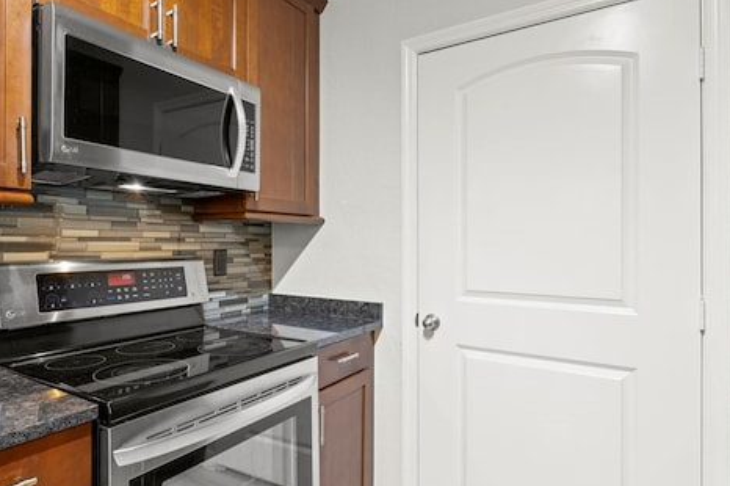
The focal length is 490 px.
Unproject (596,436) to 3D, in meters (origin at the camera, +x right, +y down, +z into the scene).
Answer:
(0.79, 0.66, 1.77)

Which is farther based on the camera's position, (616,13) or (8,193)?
(616,13)

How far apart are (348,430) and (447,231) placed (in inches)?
35.4

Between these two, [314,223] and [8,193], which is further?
[314,223]

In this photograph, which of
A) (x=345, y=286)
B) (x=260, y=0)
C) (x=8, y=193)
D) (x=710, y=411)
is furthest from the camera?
(x=345, y=286)

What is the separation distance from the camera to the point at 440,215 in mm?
2040

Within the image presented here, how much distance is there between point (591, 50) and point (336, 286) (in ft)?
4.51

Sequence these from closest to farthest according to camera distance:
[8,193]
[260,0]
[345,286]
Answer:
1. [8,193]
2. [260,0]
3. [345,286]

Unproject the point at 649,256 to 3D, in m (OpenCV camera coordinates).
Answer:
(0.91, 0.04, 1.67)

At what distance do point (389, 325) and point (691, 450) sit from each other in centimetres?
109

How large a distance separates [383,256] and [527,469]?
0.98 metres

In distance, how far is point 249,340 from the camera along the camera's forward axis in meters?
1.65

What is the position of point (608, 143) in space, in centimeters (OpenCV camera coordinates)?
(82, -34, 172)

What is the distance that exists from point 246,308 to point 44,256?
0.98 meters

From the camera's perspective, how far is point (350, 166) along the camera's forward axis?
7.37 feet

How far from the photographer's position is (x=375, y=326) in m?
2.13

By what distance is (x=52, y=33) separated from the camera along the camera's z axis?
1147 mm

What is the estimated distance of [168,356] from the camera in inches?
56.7

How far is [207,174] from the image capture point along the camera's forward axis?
5.25 feet

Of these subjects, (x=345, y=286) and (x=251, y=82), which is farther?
(x=345, y=286)

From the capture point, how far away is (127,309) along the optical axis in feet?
5.41

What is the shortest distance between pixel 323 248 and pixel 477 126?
884 mm

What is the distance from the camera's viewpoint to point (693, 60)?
160cm
